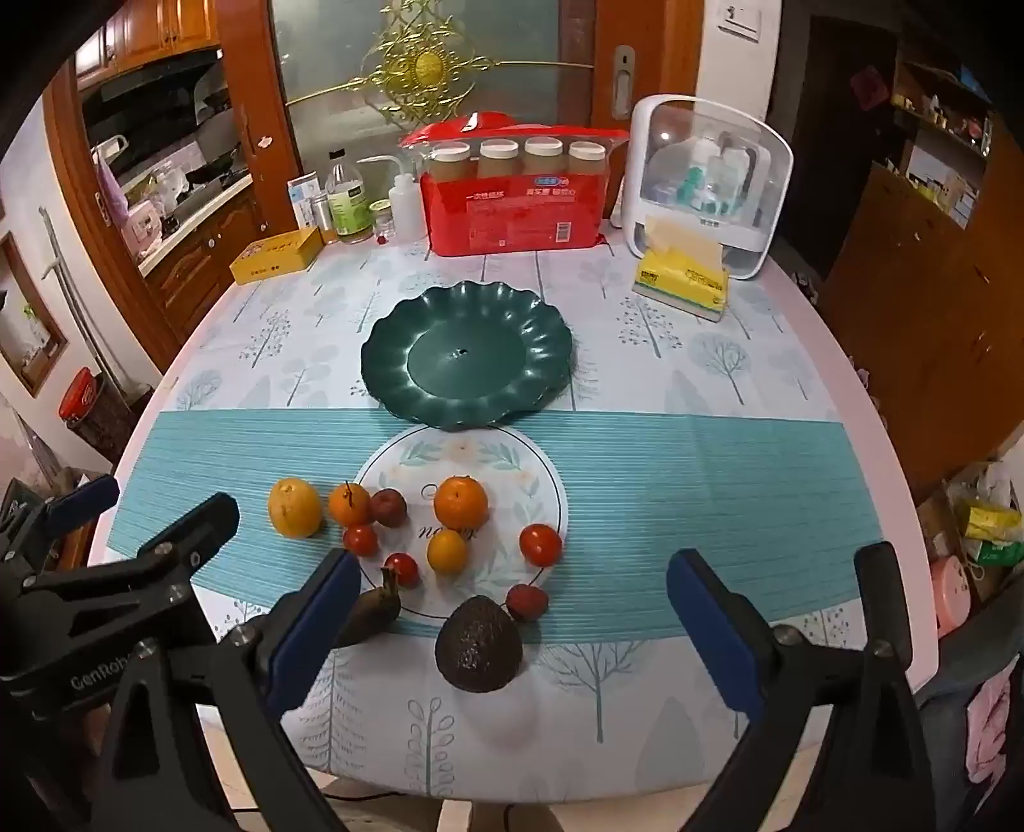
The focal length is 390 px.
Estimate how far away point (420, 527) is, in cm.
33.3
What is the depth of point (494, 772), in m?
0.214
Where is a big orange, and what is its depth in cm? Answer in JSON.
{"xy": [460, 501], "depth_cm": 31.1}
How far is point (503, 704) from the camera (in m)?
0.248
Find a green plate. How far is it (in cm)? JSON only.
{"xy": [467, 353], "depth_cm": 44.7}
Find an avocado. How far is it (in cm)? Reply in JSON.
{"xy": [478, 651], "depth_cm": 22.6}
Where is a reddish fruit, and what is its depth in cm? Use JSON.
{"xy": [538, 541], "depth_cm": 29.9}
